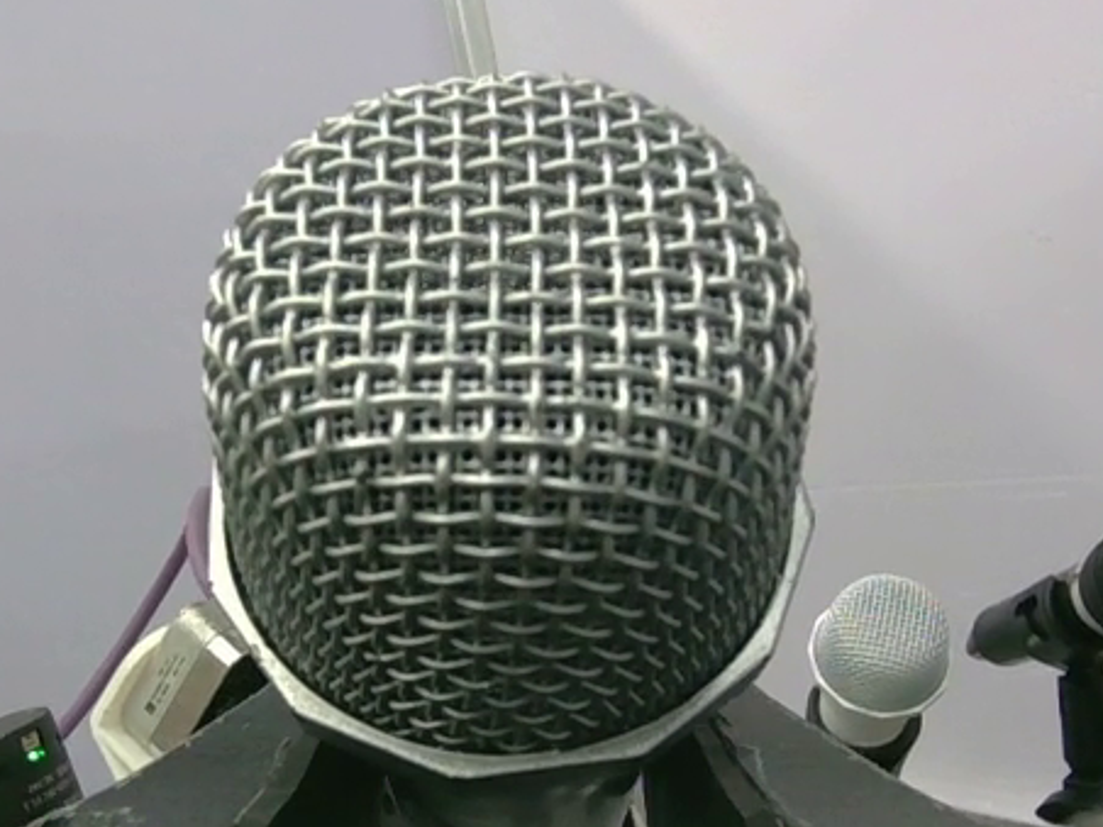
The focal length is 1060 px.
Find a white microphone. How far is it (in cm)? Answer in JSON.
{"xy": [879, 630], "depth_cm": 35.7}
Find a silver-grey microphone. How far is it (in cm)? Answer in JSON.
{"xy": [506, 362], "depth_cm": 6.8}
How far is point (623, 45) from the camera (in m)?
0.888
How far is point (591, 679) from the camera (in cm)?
7.6
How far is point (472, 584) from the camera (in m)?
0.071
